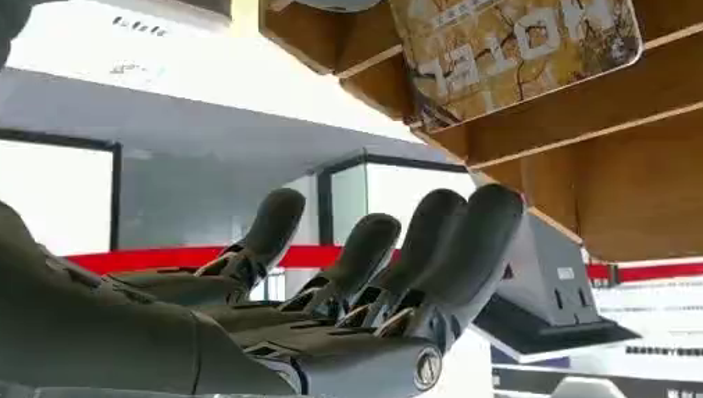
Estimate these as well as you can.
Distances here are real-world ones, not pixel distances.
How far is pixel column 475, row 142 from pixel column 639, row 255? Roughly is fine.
around 7 cm
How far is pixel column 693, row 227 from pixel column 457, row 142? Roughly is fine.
around 8 cm
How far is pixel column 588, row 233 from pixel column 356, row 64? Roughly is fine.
around 11 cm
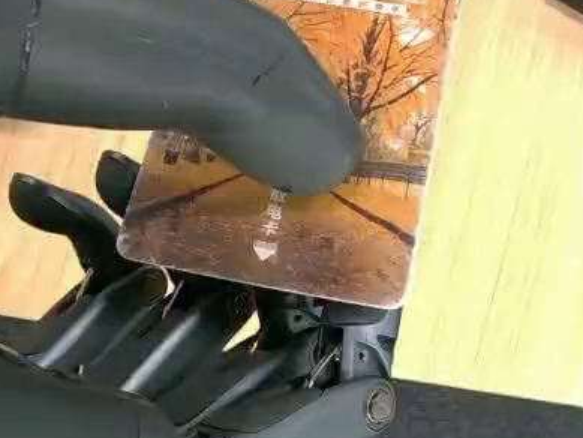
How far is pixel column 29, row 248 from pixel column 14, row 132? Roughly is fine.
around 4 cm
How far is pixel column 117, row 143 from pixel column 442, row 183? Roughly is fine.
around 16 cm
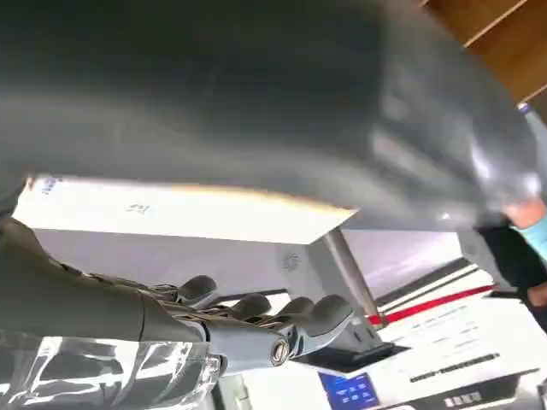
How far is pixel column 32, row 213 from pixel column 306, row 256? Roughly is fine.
around 135 cm
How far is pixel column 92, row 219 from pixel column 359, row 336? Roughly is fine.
around 132 cm
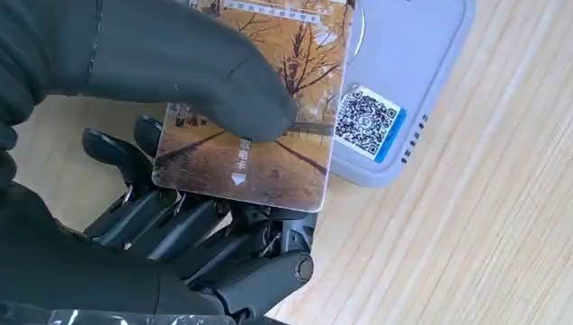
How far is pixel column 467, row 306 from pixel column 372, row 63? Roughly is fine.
around 14 cm
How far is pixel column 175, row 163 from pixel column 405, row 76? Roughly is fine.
around 9 cm
